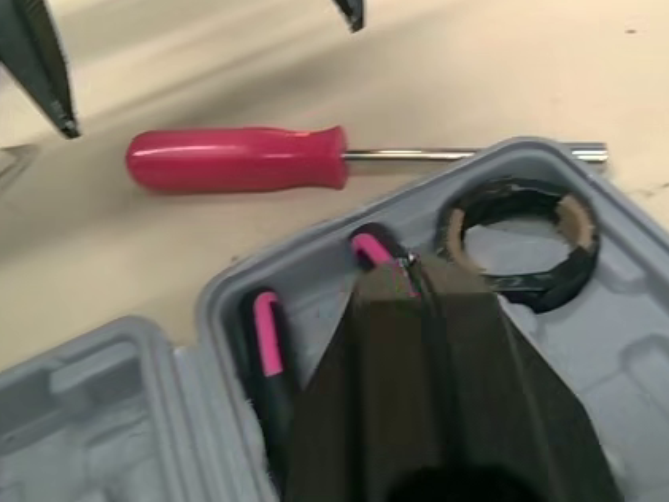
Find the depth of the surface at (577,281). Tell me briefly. The camera is 16 cm from the surface at (577,281).
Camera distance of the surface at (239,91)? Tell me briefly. The camera is 28 cm from the surface at (239,91).
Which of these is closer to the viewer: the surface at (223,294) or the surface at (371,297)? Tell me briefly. The surface at (371,297), I think.
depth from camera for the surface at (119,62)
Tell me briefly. 32 cm or so.
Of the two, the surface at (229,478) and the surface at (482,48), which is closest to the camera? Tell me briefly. The surface at (229,478) sits closer.
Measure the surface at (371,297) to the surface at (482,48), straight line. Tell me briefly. Roughly 21 cm in a straight line.
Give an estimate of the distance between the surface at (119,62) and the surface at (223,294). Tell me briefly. About 19 cm, straight-line.
